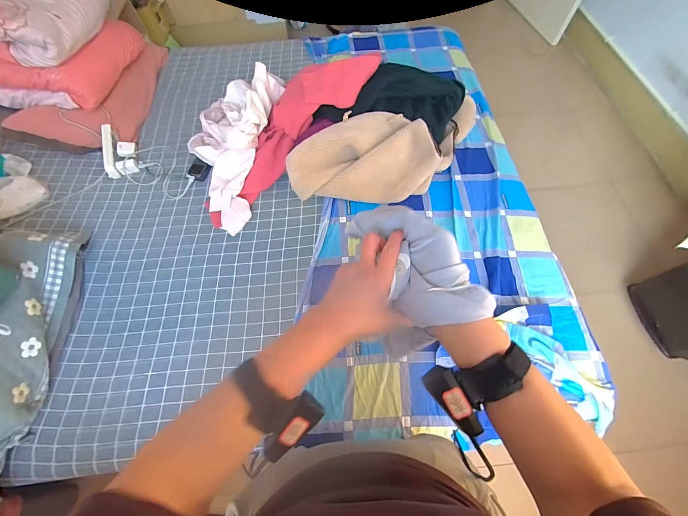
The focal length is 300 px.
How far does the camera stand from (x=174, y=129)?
124.5 cm

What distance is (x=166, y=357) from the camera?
81.3 centimetres

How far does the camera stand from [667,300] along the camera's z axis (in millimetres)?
1071

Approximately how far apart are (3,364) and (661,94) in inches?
105.67

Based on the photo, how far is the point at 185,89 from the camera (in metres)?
1.34

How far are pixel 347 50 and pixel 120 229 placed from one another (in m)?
1.22

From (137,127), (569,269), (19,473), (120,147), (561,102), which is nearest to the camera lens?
(19,473)

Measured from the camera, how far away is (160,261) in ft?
3.11

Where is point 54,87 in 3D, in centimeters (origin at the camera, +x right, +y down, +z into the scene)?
(-109.6, -64.6, 112.4)

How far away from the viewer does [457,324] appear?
310 millimetres

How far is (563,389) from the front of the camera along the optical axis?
0.73 m

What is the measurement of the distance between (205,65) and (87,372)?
4.467 ft

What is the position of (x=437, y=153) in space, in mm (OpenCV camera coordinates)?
(277, -308, 878)

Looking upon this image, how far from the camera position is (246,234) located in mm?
980

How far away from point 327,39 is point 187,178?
0.99 m

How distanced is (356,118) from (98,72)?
1.06 m

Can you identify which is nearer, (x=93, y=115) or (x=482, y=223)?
(x=482, y=223)

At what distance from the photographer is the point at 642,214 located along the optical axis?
1.36 m

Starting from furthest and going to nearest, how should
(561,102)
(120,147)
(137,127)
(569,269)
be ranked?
(561,102) > (569,269) > (137,127) > (120,147)

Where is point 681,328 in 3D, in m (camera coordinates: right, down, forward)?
(1.195, 0.250, 1.050)

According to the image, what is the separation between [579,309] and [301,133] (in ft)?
3.28

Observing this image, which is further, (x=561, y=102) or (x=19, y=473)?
(x=561, y=102)

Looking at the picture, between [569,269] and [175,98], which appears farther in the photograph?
[569,269]
